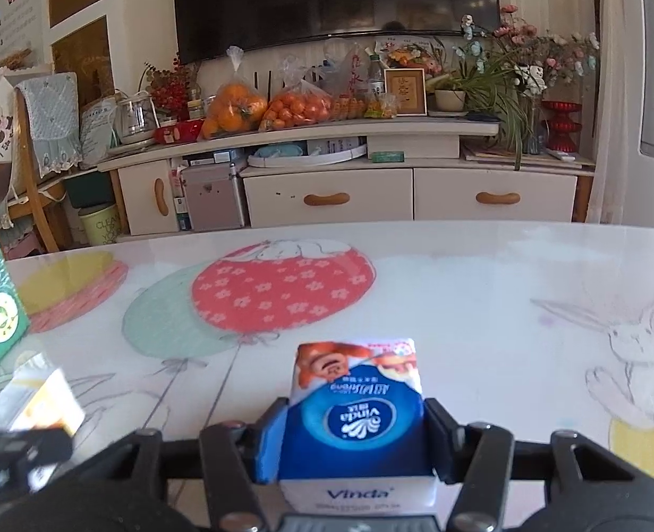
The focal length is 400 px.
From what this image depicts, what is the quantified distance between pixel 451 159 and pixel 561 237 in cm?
89.4

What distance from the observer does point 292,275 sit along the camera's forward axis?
30.0 centimetres

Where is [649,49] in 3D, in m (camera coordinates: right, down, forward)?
(0.910, -0.686, 0.735)

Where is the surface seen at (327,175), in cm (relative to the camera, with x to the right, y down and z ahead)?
(-0.3, -27.7, 118.9)

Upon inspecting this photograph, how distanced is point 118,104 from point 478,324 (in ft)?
5.26

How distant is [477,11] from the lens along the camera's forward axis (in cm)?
108.3

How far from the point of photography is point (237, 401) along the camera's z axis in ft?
0.62

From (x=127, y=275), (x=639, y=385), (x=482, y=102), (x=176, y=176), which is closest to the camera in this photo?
(x=639, y=385)

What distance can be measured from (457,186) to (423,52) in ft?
1.73

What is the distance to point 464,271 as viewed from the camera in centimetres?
27.9

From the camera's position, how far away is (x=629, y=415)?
142mm

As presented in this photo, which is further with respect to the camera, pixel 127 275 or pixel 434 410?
pixel 127 275

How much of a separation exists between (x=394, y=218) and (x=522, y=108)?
1.835ft

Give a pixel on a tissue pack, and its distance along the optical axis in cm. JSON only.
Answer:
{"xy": [358, 415], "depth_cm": 11.1}

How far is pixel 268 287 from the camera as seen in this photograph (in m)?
0.29

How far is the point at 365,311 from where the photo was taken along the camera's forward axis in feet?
0.81

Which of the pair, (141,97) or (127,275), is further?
(141,97)

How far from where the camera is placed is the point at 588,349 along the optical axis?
18.9 cm
